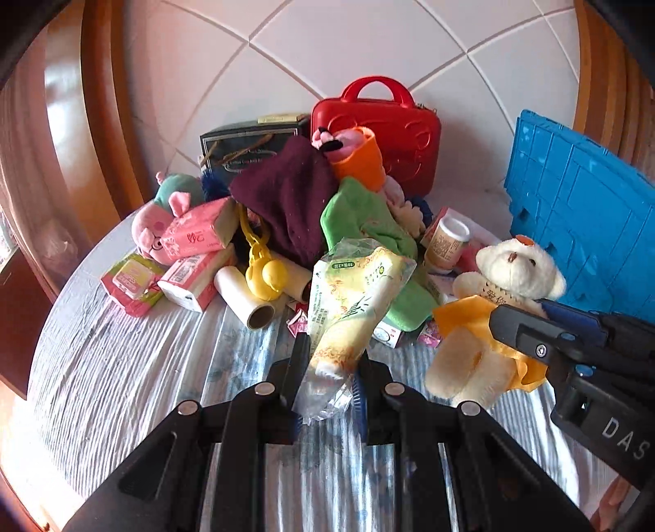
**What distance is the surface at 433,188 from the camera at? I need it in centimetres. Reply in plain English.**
The estimated depth of the surface at 433,188 from the camera is 62.5 centimetres.

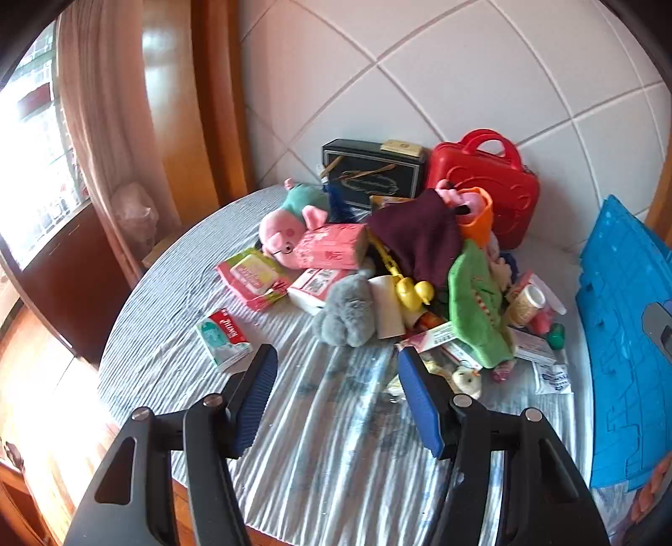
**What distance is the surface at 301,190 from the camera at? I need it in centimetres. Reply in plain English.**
The estimated depth of the surface at 301,190 from the camera is 50.5 centimetres.

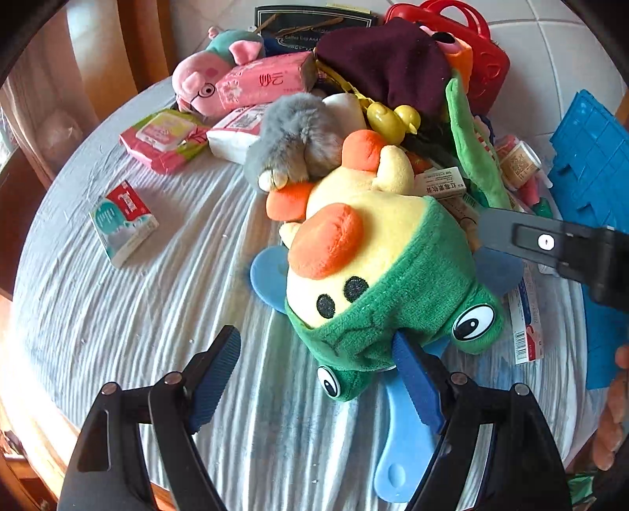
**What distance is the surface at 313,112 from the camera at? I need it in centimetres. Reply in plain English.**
The estimated depth of the surface at 313,112 from the camera is 17.7 centimetres.

